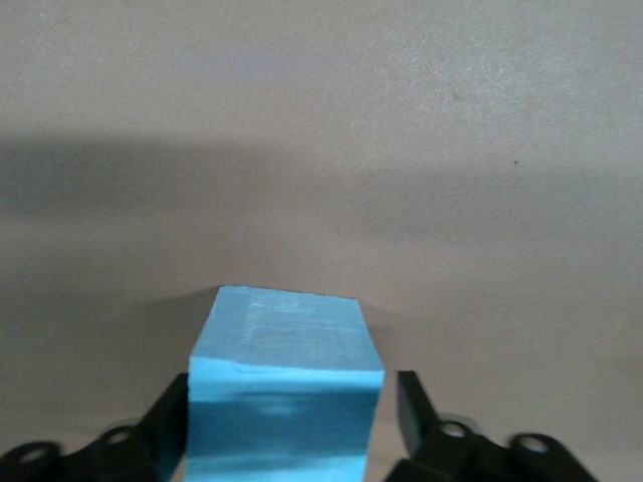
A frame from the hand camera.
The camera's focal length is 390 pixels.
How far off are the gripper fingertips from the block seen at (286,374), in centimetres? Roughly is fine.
5
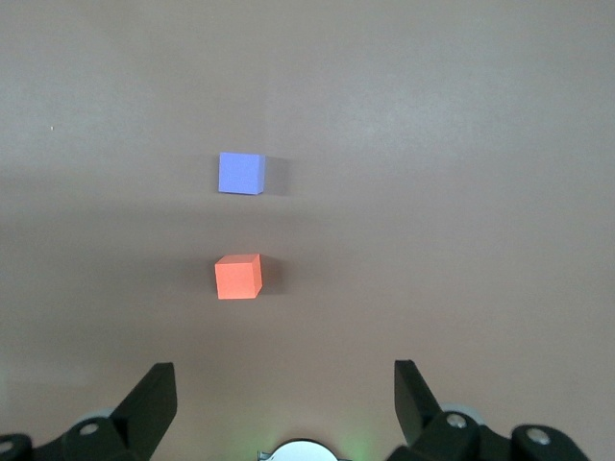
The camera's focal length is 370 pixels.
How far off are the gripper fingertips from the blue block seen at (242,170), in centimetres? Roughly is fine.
45
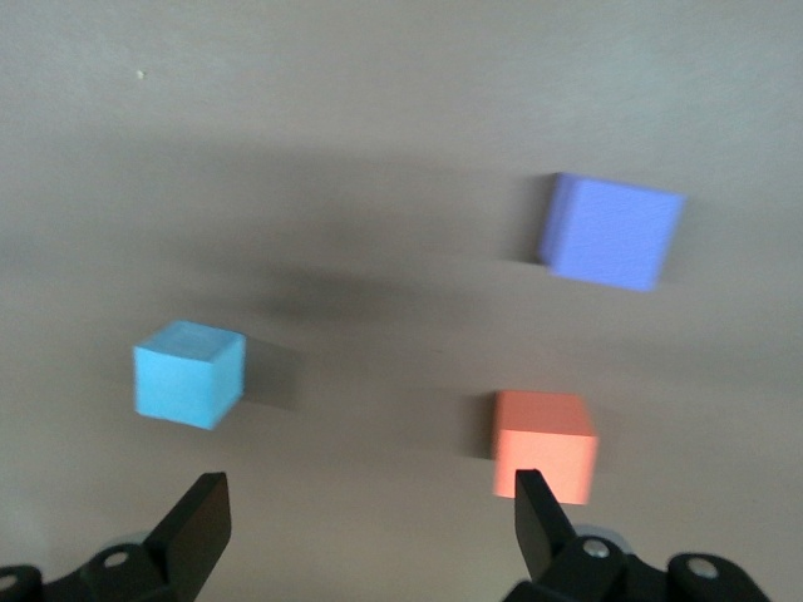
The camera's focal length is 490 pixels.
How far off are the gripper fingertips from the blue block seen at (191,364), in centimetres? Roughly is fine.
24
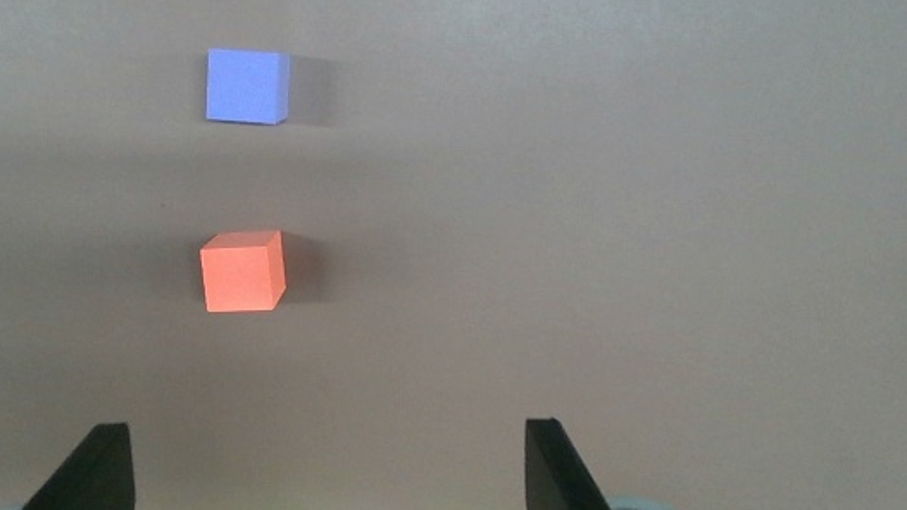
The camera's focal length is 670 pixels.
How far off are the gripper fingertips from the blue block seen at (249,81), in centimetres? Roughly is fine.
45
